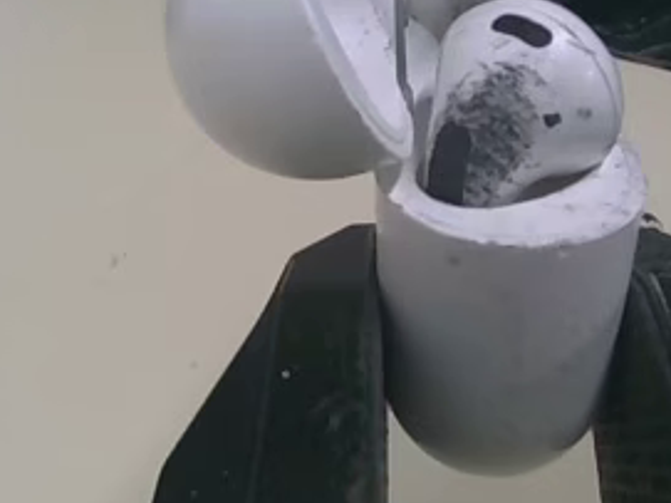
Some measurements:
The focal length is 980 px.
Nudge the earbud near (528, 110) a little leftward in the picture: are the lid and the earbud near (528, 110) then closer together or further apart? Closer together.
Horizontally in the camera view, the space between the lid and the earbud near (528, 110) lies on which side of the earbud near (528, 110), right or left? Left.
